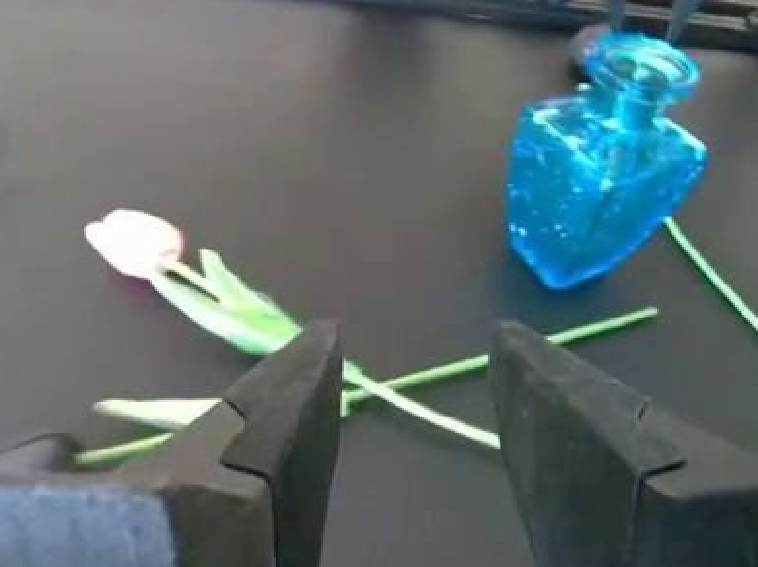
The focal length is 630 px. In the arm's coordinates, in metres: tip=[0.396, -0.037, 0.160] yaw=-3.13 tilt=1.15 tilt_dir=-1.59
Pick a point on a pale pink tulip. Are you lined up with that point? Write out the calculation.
Pale pink tulip: pixel (137, 243)
Going straight down, the gripper lands: below the image
Gap right in the image ≈ -0.118 m
Gap up in the image ≈ 0.162 m
Image right, in the arm's axes = (cos(yaw), sin(yaw)) = (cos(-3.13), sin(-3.13)) = (-1.000, -0.012)
Image up, in the arm's axes = (-sin(yaw), cos(yaw)) = (0.012, -1.000)
Move = gap right · image right + gap up · image up = -0.118 · (-1.000, -0.012) + 0.162 · (0.012, -1.000) = (0.120, -0.161) m
Goal = tip + move = (0.396, -0.037) + (0.120, -0.161) = (0.516, -0.198) m
Length of the move = √(0.120² + (-0.161)²) = 0.201 m
Lined up (within 0.02 m)? 0.201 ≥ 0.02, so no
